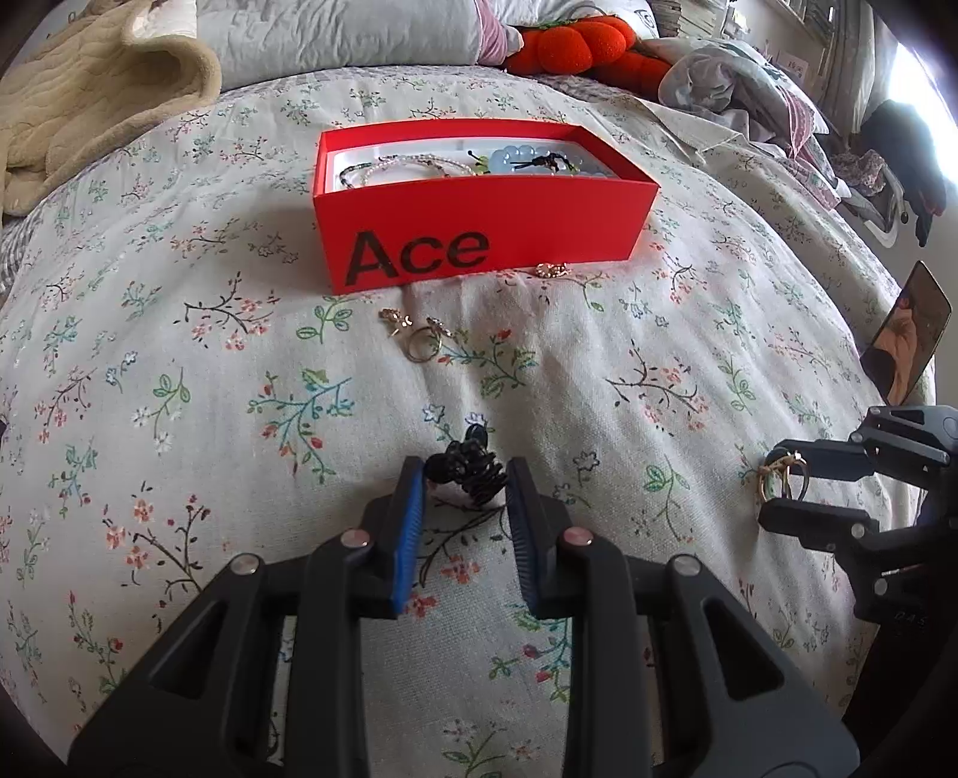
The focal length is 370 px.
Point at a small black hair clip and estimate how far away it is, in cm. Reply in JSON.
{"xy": [470, 470], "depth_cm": 11.5}
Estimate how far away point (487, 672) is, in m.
0.084
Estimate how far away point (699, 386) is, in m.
0.153
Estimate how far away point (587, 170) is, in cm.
19.1
